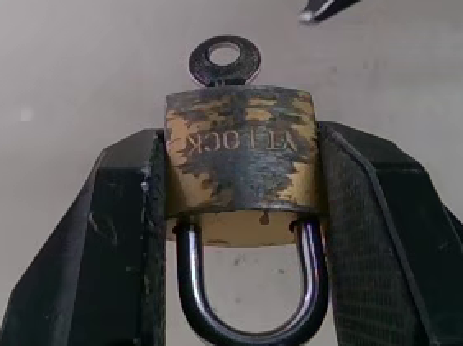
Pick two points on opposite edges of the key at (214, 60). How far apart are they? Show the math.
Actual size ≈ 1.3 cm
Endpoints: (189, 60), (260, 60)
Apparent size = 260 - 189 = 71 px
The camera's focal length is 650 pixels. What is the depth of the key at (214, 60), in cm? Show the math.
Distance = focal length · actual size / apparent size = 650 · 1.3 / 71 = 11.9 cm
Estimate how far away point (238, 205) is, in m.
0.088
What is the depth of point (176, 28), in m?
0.238
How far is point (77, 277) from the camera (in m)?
0.065
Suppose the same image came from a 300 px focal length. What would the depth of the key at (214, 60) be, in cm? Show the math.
Distance = focal length · actual size / apparent size = 300 · 1.3 / 71 = 5.5 cm
